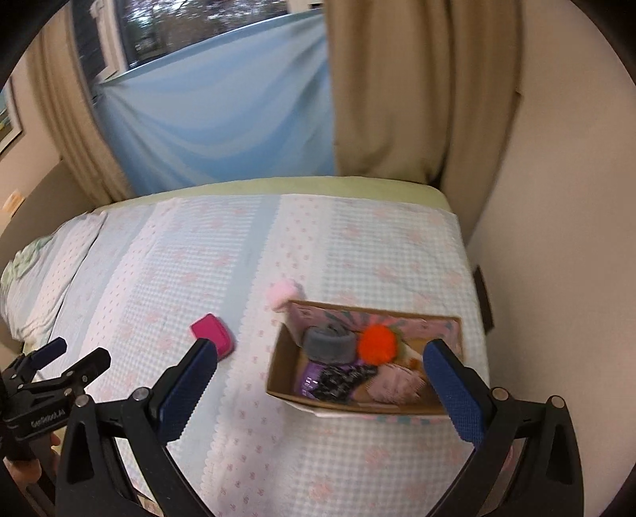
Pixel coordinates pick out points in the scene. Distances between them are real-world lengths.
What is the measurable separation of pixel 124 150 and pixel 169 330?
1.06m

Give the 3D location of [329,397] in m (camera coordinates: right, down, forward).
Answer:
(0.019, 0.218, 0.382)

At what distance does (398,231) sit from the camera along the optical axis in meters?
0.62

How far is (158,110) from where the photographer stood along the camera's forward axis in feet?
2.37

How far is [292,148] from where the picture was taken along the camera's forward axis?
0.92m

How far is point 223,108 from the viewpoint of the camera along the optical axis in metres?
0.77

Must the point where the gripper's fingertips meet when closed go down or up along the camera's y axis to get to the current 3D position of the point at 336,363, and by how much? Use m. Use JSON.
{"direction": "down", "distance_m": 0.123}

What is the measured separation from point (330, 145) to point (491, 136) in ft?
2.02

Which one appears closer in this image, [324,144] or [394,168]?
[394,168]

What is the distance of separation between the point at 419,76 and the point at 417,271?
51.0cm

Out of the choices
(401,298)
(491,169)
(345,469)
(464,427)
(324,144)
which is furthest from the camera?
(324,144)

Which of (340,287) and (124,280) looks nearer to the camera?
(340,287)

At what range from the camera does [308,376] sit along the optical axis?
421 millimetres

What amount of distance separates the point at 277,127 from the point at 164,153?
57.8 centimetres

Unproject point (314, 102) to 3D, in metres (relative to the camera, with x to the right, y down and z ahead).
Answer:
(-0.014, -0.628, 0.757)

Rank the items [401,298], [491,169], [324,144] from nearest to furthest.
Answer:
[401,298] < [491,169] < [324,144]

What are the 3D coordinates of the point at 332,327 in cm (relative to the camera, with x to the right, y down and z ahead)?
(2.5, 9.6, 40.8)

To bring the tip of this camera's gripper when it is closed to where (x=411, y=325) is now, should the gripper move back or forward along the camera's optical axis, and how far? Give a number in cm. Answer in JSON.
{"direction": "forward", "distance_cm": 27.0}

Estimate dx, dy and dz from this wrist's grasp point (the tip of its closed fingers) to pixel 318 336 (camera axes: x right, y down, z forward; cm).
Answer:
(-0.1, 7.4, 27.5)

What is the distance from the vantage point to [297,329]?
43.9cm

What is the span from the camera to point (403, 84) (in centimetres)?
48.0

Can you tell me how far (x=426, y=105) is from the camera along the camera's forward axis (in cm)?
50.4

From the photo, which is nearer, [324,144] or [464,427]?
[464,427]

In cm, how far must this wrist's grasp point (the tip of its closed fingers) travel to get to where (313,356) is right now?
30.0

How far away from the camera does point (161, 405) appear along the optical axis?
61 millimetres

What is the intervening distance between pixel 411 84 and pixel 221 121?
0.74 meters

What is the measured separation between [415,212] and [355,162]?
273mm
